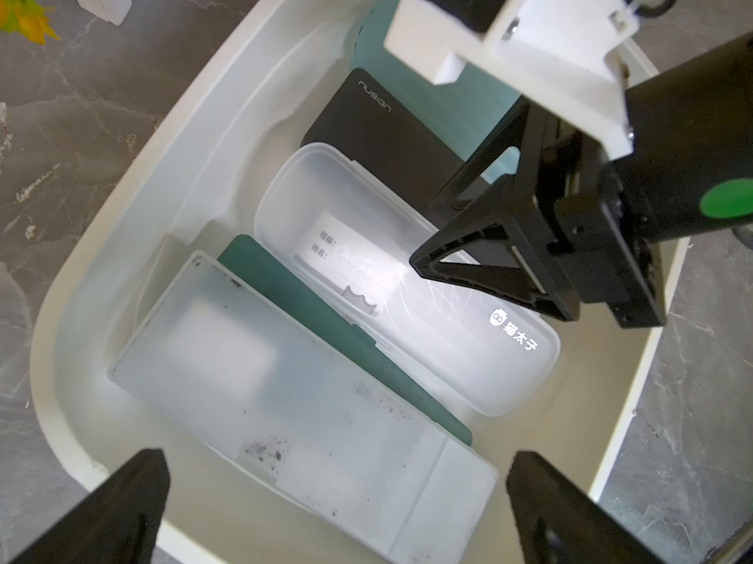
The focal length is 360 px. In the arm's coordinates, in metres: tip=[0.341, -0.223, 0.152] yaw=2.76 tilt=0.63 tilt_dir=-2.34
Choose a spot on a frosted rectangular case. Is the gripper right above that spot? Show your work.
Frosted rectangular case: pixel (287, 418)
Spot straight below the gripper: (282, 391)
Offset right in the picture: about 0.002 m
Offset up in the picture: about -0.012 m
Picture right, in the arm's axes = (cos(yaw), sin(yaw)) = (cos(2.76), sin(2.76)) = (-0.928, 0.372)
Picture up, in the arm's axes = (-sin(yaw), cos(yaw)) = (-0.372, -0.928)
Move = offset right * picture right + offset up * picture up = 0.002 * (-0.928, 0.372) + (-0.012) * (-0.372, -0.928) = (0.003, 0.012) m
New position = tip + move = (0.341, -0.223) + (0.003, 0.012) = (0.344, -0.211) m
Length of the move = sqrt(0.003^2 + 0.012^2) = 0.012 m
Lined up (within 0.02 m)? 0.012 < 0.02, so yes
